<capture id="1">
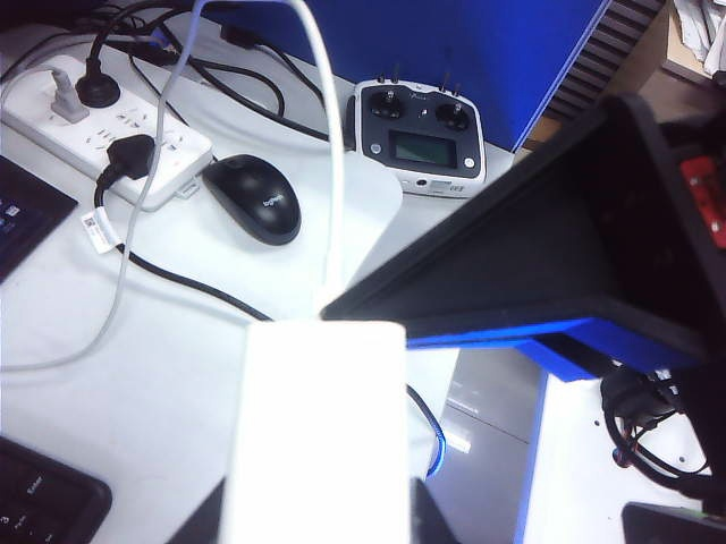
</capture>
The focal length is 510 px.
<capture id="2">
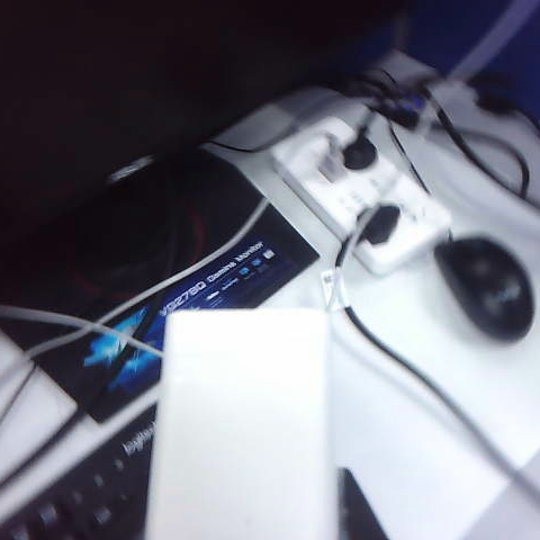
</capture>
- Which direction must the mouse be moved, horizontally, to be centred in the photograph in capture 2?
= left
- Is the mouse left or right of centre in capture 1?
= left
